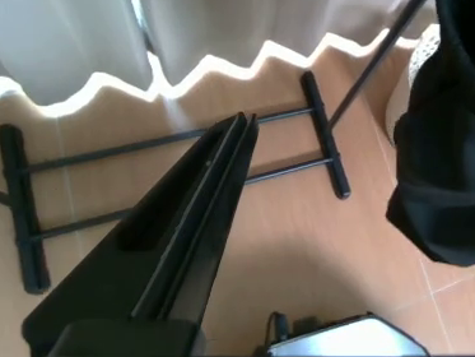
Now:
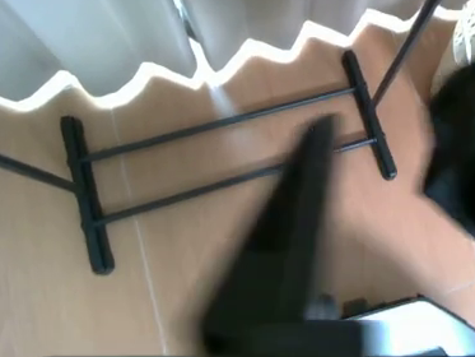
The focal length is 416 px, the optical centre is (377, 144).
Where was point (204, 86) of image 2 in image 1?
[159, 99]
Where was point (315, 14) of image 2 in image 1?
[276, 34]
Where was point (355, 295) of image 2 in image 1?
[307, 313]
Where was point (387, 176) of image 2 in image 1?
[341, 196]
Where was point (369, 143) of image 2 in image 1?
[325, 163]
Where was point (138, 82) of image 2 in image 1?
[88, 92]
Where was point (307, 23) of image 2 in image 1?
[268, 42]
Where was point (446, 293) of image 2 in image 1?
[394, 311]
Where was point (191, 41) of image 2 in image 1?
[149, 53]
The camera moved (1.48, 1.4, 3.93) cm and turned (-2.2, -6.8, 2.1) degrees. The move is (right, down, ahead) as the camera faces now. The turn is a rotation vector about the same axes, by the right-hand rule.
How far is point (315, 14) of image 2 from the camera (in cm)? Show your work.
Match in image 1: (276, 34)
Lens distortion: small
Without the rotation = (276, 34) rotated by (2.2, 6.8, -2.1) degrees = (322, 22)
Parallax in y = 22 − 14 = 8 px, too small to triangulate
Depth ≈ 108.4 cm
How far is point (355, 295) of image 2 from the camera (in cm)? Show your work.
Match in image 1: (307, 313)
Lens distortion: small
Without the rotation = (307, 313) rotated by (2.2, 6.8, -2.1) degrees = (363, 294)
Parallax in x = 363 − 355 = 8 px, too small to triangulate
Depth ≈ 112.4 cm
